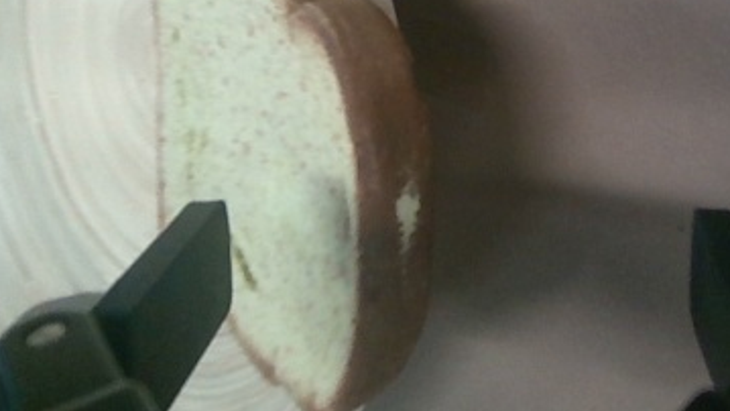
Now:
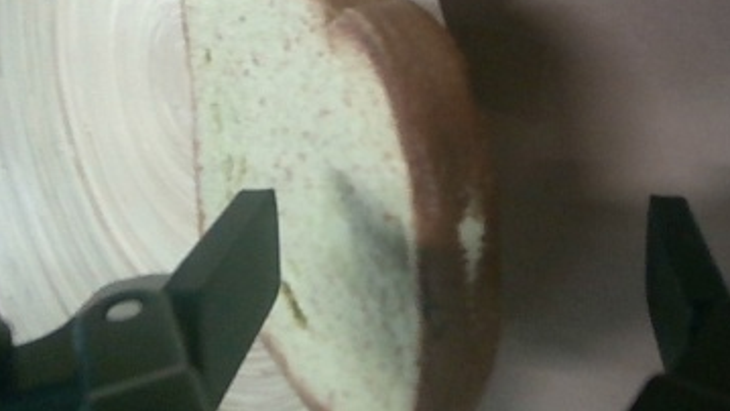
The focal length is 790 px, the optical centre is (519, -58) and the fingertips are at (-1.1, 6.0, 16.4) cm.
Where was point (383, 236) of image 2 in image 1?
[328, 209]
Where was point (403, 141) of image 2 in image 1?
[351, 124]
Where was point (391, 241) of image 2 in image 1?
[335, 213]
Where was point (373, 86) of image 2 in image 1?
[326, 74]
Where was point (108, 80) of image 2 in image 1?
[77, 51]
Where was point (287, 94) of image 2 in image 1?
[249, 76]
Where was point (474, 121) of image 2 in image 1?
[416, 109]
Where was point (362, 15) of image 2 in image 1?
[321, 10]
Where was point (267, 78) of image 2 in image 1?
[231, 60]
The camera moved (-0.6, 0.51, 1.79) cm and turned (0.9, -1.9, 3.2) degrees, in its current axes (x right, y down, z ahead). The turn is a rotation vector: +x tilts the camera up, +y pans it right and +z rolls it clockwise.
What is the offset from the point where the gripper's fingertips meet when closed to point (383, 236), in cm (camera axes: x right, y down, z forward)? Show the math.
Same point in image 1: (328, 209)
Lens distortion: small
Corrected for the turn = (328, 209) rotated by (-0.9, 1.9, -3.2) degrees = (370, 230)
Disparity in x = 370 − 383 = -13 px
Pixels from centre = 370 − 519 = -149 px
Depth = (focal length × move right − pixels from centre × move ahead) / disparity = (790 × (-0.6) − (-149) × 1.79) / (-13) = (-474 − (-266.71)) / (-13) = -207.29 / (-13) = 15.9 cm
Right of the camera = (x − centre x) × depth / focal length = (383 − 519) × 15.9 / 790 = -2.7 cm
Down from the camera = (y − centre y) × depth / focal length = (236 − (-58)) × 15.9 / 790 = 5.9 cm
Offset = (right, down, depth) − fingertips = (-2.7, 5.9, 15.9) − (-1.1, 6.0, 16.4) = (-1.6, -0.1, -0.5) cm
Is that point where the fingertips would close? yes
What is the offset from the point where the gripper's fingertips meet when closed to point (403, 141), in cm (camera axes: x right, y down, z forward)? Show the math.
Same point in image 1: (351, 124)
Lens distortion: small
Corrected for the turn = (351, 124) rotated by (-0.9, 1.9, -3.2) degrees = (388, 144)
Disparity in x = 388 − 403 = -15 px
Pixels from centre = 388 − 519 = -131 px
Depth = (focal length × move right − pixels from centre × move ahead) / disparity = (790 × (-0.6) − (-131) × 1.79) / (-15) = (-474 − (-234.49)) / (-15) = -239.51 / (-15) = 16.0 cm
Right of the camera = (x − centre x) × depth / focal length = (403 − 519) × 16.0 / 790 = -2.3 cm
Down from the camera = (y − centre y) × depth / focal length = (141 − (-58)) × 16.0 / 790 = 4.0 cm
Offset = (right, down, depth) − fingertips = (-2.3, 4.0, 16.0) − (-1.1, 6.0, 16.4) = (-1.2, -2.0, -0.4) cm
Is that point where the fingertips would close? no
